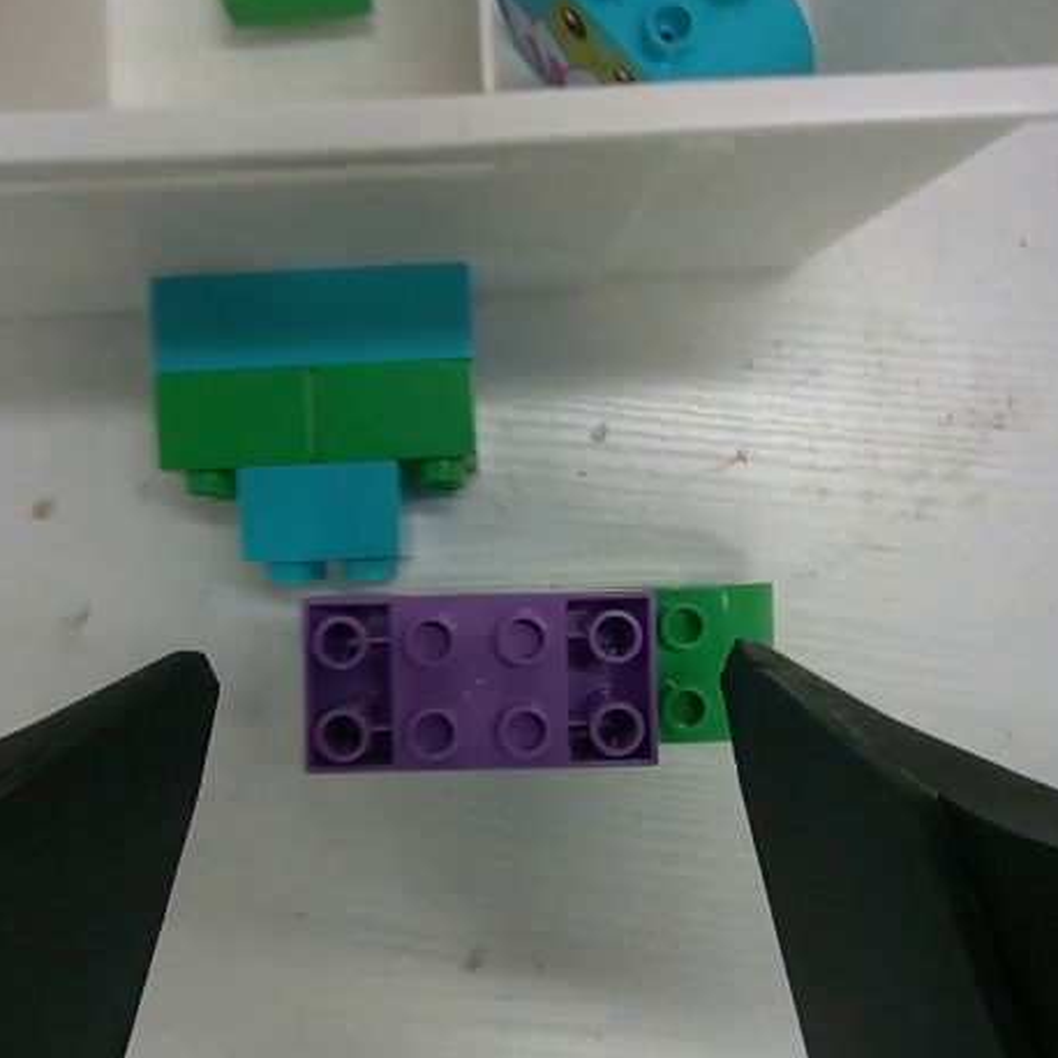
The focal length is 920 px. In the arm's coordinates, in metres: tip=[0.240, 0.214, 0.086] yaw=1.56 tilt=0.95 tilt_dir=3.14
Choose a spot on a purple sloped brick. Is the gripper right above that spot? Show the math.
Purple sloped brick: pixel (611, 624)
Going straight down, the gripper lands at: (471, 662)
Gap right in the picture ≈ 0.026 m
Gap up in the picture ≈ 0.006 m
Picture right, in the arm's axes = (cos(yaw), sin(yaw)) = (cos(1.56), sin(1.56)) = (0.011, 1.000)
Picture up, in the arm's axes = (-sin(yaw), cos(yaw)) = (-1.000, 0.011)
Move = gap right × picture right + gap up × picture up = 0.026 × (0.011, 1.000) + 0.006 × (-1.000, 0.011) = (-0.006, 0.026) m
New position = tip + move = (0.240, 0.214) + (-0.006, 0.026) = (0.234, 0.240) m
Distance to move = √((-0.006)² + 0.026²) = 0.027 m
Lined up (within 0.02 m)? 0.027 ≥ 0.02, so no
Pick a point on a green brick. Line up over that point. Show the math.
Green brick: pixel (703, 617)
Going straight down, the gripper lands at: (471, 662)
Gap right in the picture ≈ 0.046 m
Gap up in the picture ≈ 0.007 m
Picture right, in the arm's axes = (cos(yaw), sin(yaw)) = (cos(1.56), sin(1.56)) = (0.011, 1.000)
Picture up, in the arm's axes = (-sin(yaw), cos(yaw)) = (-1.000, 0.011)
Move = gap right × picture right + gap up × picture up = 0.046 × (0.011, 1.000) + 0.007 × (-1.000, 0.011) = (-0.006, 0.046) m
New position = tip + move = (0.240, 0.214) + (-0.006, 0.046) = (0.234, 0.260) m
Distance to move = √((-0.006)² + 0.046²) = 0.046 m
Already lined up (within 0.02 m)? 0.046 ≥ 0.02, so no
